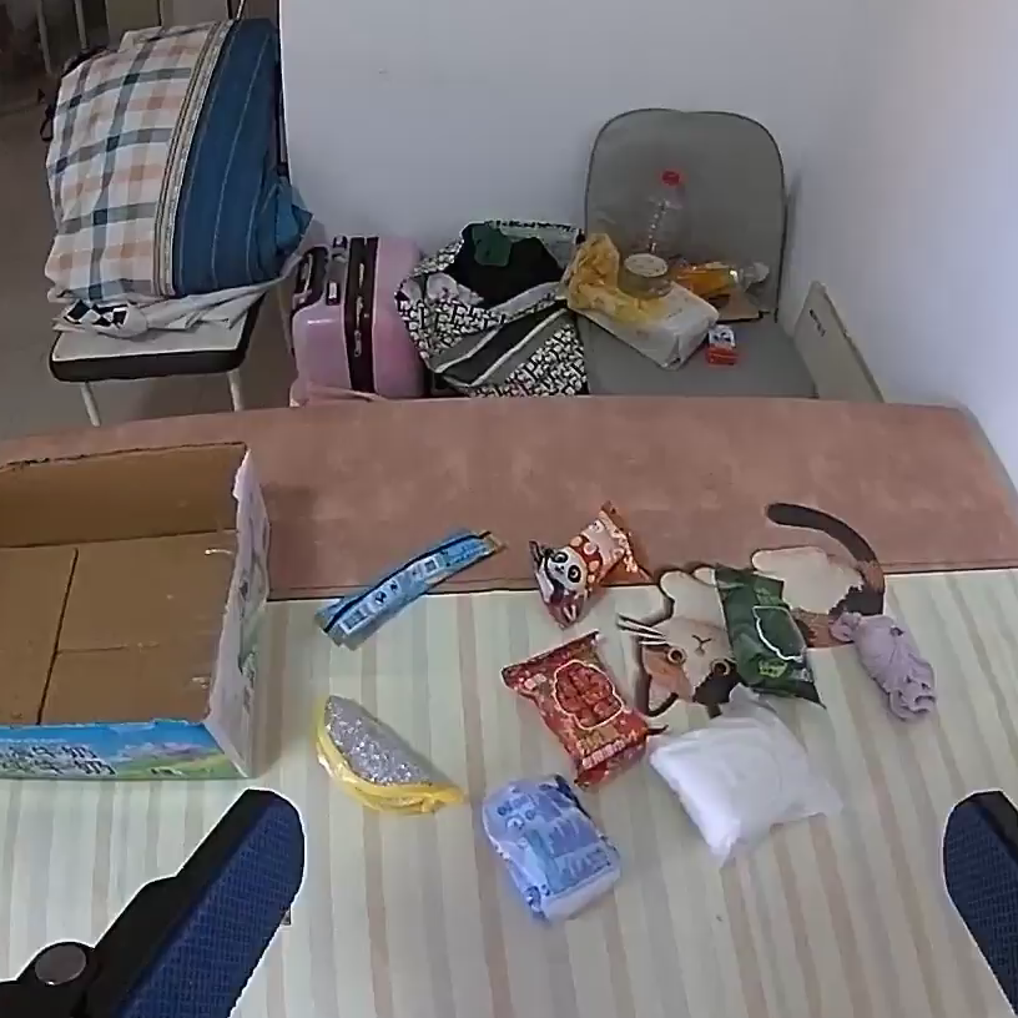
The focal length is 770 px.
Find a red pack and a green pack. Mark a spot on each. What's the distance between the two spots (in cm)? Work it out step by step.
Red pack: pixel (588, 707), depth ≈ 57.2 cm
Green pack: pixel (764, 650), depth ≈ 61.5 cm
Gap in the image plane ≈ 14.6 cm
Depth gap = 61.5 - 57.2 = 4.3 cm
Distance = sqrt(gap in the image plane^2 + depth gap^2) = sqrt(14.6^2 + 4.3^2) = 15.2 cm
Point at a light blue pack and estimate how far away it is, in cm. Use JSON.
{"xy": [548, 842], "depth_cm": 50.1}
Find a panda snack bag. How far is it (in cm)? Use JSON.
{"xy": [584, 562], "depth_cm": 64.0}
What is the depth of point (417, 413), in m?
0.754
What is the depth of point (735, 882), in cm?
53.8
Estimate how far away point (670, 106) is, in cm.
120.6
